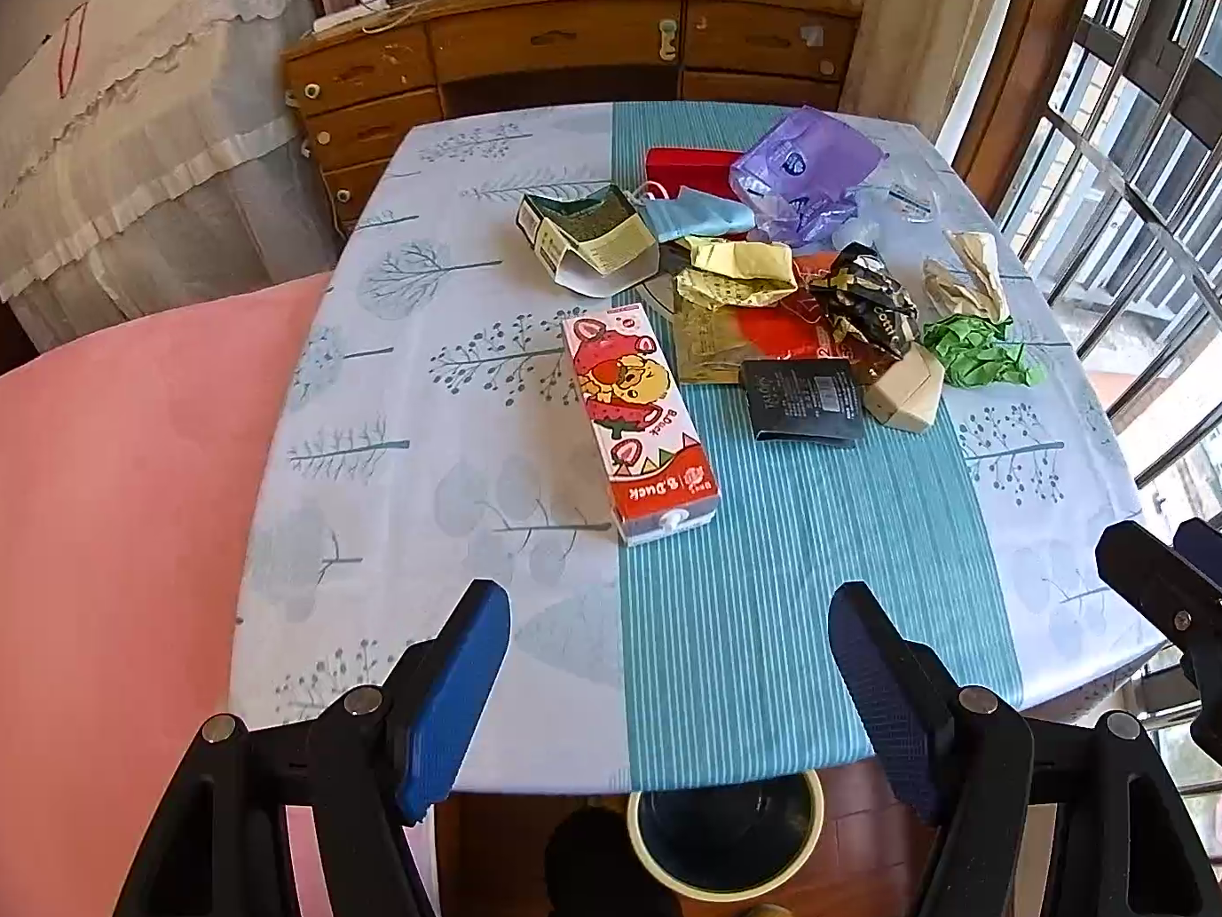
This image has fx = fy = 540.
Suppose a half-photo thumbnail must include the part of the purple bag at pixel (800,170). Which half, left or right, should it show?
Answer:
right
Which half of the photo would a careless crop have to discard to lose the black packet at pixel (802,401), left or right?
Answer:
right
